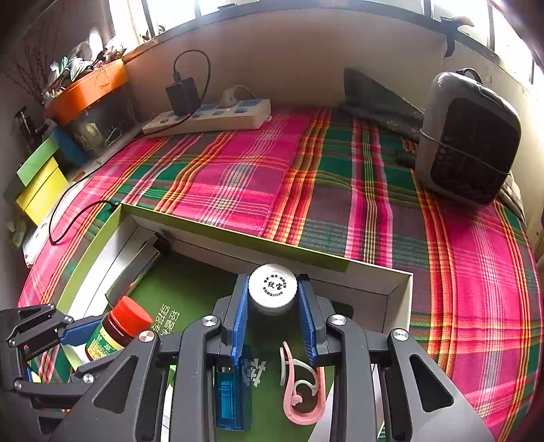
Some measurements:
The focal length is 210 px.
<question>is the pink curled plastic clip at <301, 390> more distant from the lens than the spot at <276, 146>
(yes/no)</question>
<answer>No</answer>
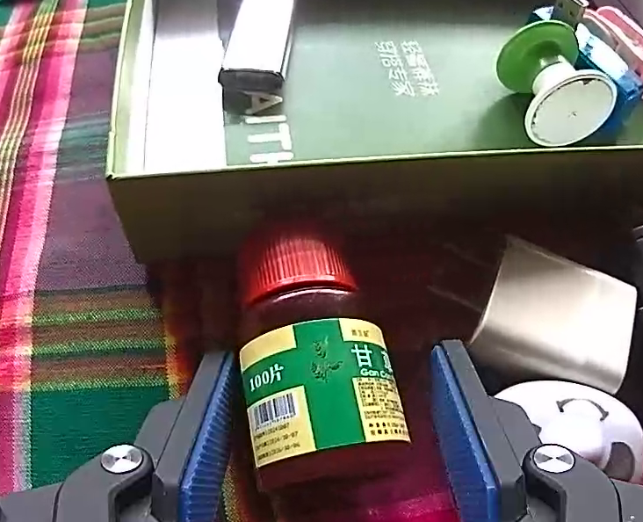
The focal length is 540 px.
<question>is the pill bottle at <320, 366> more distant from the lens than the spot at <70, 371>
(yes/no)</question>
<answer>No</answer>
